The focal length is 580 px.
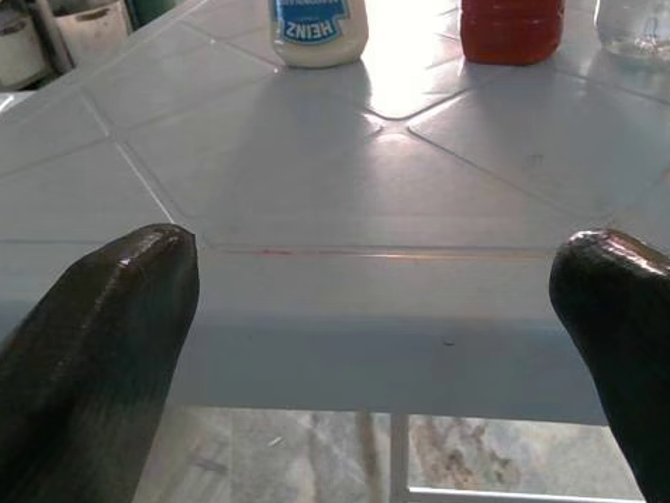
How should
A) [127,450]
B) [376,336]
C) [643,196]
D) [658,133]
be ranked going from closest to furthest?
1. [127,450]
2. [376,336]
3. [643,196]
4. [658,133]

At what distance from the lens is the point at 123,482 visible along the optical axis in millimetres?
76

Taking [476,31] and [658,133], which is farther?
[476,31]

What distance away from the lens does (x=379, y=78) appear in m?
0.333

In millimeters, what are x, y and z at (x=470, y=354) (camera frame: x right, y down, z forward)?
(38, 29, 164)

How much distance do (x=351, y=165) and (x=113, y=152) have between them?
0.123m

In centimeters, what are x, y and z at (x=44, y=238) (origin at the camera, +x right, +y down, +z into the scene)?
(-11.3, -0.5, 22.5)

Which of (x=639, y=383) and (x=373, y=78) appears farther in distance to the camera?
(x=373, y=78)

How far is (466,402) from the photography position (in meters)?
0.173

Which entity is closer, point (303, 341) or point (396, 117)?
point (303, 341)

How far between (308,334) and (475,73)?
217mm

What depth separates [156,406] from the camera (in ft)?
0.291

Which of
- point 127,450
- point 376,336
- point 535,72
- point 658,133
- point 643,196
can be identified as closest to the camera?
point 127,450

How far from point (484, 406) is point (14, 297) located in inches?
6.21

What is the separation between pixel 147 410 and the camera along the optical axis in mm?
82

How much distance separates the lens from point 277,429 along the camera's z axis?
1.037 meters

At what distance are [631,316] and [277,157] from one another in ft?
0.666

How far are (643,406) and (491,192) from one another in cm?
14.8

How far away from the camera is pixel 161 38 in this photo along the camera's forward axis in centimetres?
46.7

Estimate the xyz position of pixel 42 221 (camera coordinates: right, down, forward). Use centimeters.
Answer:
(-11.9, -1.2, 23.6)

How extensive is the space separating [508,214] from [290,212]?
8.1 cm

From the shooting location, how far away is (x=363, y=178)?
23.7 cm

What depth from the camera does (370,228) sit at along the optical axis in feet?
0.676
